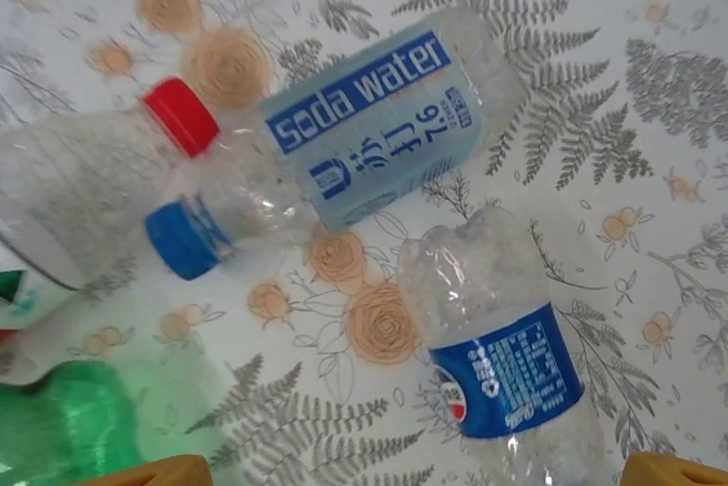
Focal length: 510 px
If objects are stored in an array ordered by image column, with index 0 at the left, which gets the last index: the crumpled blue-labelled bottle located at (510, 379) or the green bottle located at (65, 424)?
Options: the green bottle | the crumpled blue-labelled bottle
the crumpled blue-labelled bottle
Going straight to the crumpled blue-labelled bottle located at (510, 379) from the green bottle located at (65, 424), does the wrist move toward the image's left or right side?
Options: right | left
right
